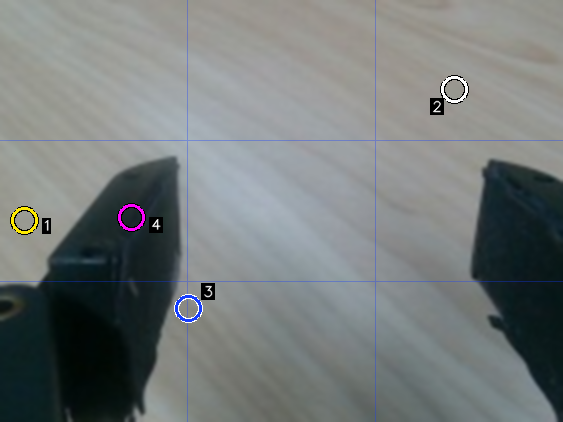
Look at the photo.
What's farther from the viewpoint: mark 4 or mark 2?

mark 2

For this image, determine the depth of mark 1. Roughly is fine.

Its depth is about 19 cm.

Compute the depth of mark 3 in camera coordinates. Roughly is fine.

Its depth is about 17 cm.

